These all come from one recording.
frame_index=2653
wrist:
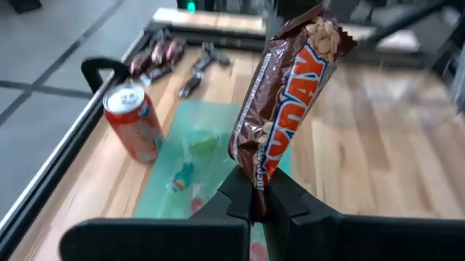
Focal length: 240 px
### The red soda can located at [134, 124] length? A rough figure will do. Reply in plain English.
The longest measurement of the red soda can located at [134, 124] is around 12 centimetres.

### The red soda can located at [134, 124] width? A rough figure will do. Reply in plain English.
The width of the red soda can located at [134, 124] is 6 centimetres.

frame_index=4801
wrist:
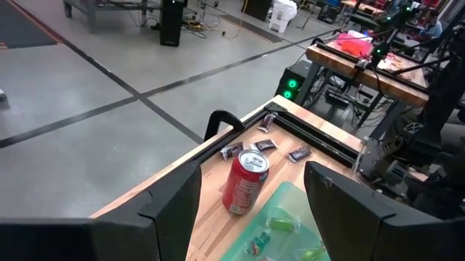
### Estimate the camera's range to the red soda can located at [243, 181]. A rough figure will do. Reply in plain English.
The z-distance from the camera to the red soda can located at [243, 181] is 39 centimetres.

